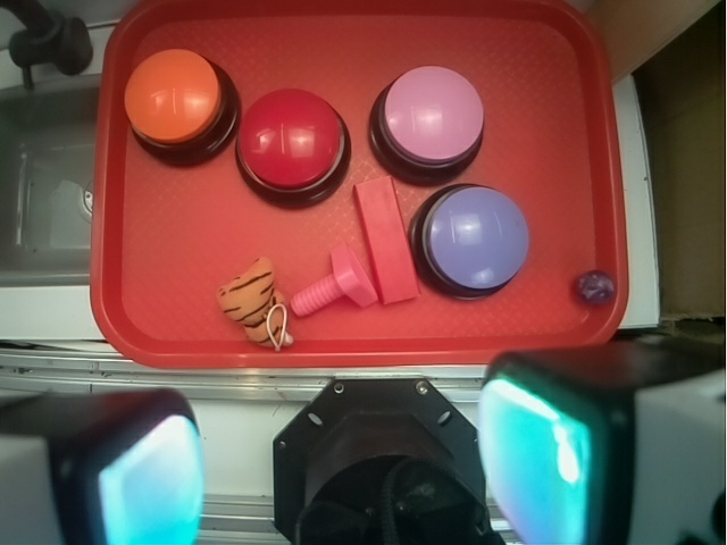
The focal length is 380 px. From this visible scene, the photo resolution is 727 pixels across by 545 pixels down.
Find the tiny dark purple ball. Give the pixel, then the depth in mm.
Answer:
[593,286], 274 mm

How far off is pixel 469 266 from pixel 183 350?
22.2 cm

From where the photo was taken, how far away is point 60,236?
0.306 meters

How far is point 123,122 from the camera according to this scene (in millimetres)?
300

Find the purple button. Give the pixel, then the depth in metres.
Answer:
[476,236], 0.261 metres

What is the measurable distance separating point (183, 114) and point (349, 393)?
241 millimetres

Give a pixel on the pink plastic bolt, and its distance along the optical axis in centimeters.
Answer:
[335, 284], 28.2 centimeters

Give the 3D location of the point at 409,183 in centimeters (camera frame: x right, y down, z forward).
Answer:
(5.0, -7.4, 29.4)

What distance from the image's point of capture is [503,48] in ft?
0.991

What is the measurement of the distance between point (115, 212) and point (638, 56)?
1.398ft

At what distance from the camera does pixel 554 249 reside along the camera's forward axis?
0.296m

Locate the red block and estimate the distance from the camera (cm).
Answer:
(385,241), 28.3 cm

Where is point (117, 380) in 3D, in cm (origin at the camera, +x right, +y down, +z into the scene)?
(-18.9, 8.5, 30.1)

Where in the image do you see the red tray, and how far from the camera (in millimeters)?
[342, 350], 284 millimeters

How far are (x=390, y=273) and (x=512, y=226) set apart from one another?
0.304 feet

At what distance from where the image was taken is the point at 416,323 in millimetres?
293

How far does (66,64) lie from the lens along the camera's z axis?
294 mm

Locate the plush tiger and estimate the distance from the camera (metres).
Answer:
(252,300), 0.277 metres

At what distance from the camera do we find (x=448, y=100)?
262 mm

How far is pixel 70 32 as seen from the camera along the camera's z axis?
0.914 feet
